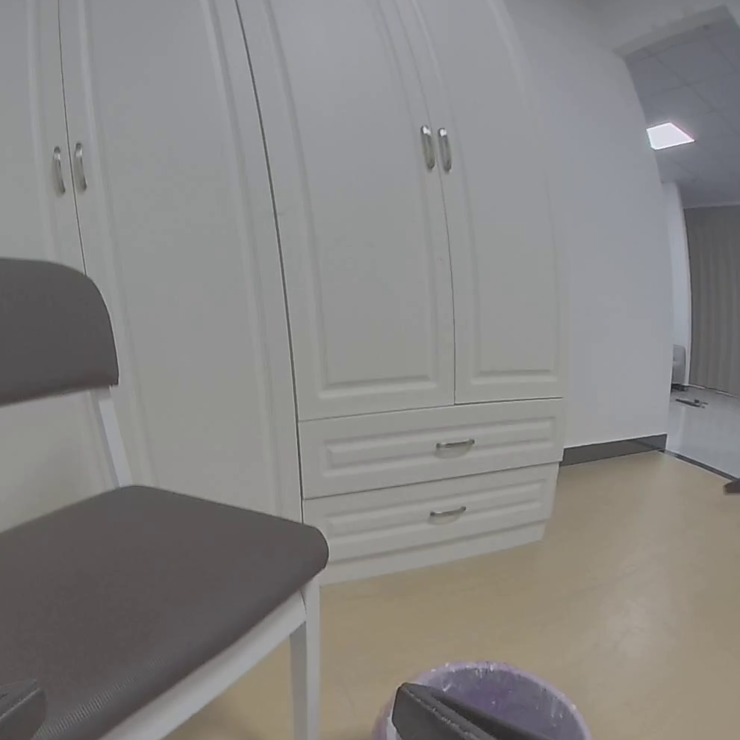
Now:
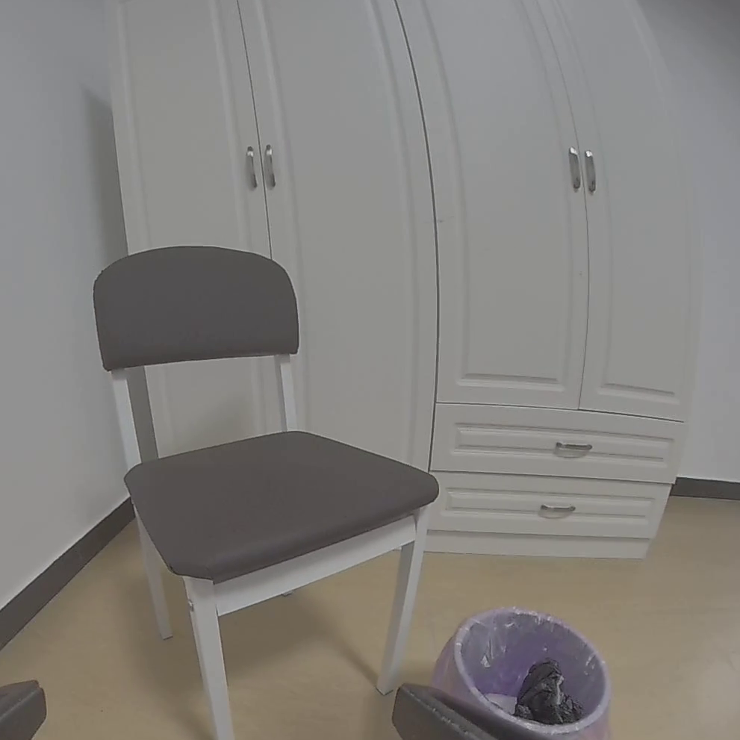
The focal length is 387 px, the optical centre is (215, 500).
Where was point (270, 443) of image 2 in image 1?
[100, 508]
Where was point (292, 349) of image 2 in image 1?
[110, 379]
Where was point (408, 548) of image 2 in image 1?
[300, 630]
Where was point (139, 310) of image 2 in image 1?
out of view
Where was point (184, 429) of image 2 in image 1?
[8, 497]
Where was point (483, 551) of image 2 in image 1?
[376, 573]
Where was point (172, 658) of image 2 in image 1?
out of view
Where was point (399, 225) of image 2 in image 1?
[235, 223]
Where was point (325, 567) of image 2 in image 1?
[181, 708]
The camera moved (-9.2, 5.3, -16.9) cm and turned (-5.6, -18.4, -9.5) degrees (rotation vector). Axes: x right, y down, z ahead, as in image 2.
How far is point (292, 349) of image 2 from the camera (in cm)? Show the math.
Same point in image 1: (110, 379)
Lens distortion: too large to triangulate
Depth by eye ≈ 73.5 cm
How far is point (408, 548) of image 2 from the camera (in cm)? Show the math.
Same point in image 1: (300, 630)
Lens distortion: too large to triangulate
Depth by eye ≈ 53.4 cm
